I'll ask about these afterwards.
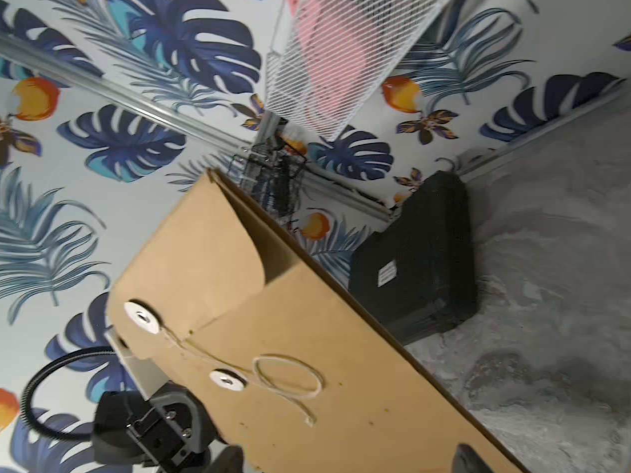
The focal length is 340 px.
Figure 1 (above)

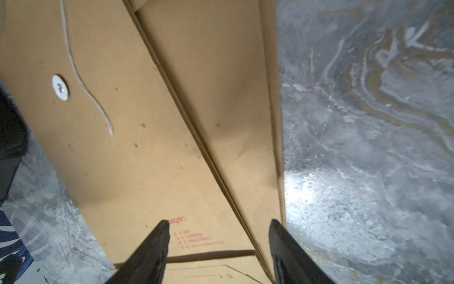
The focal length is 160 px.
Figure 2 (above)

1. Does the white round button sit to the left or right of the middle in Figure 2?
Left.
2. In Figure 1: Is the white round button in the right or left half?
Left.
